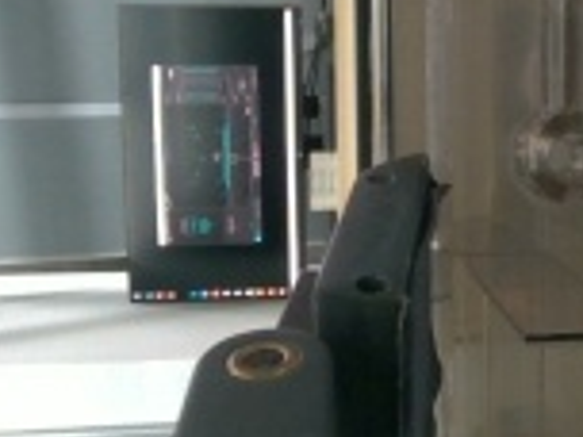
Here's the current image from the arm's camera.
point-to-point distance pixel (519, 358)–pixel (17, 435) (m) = 1.41
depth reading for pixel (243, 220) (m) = 1.79
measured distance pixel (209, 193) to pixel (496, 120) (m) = 1.70
